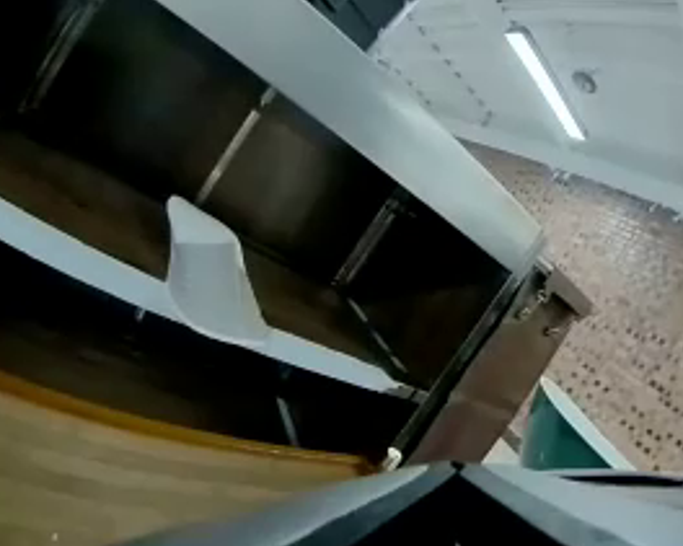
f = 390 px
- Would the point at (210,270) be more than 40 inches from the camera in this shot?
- no
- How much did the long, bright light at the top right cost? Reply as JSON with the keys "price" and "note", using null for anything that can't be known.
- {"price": null, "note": "The photo doesn't show what the light cost, so I can't tell."}
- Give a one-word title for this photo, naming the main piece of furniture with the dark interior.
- Shelf
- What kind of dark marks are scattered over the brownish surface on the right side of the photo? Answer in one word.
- Spots
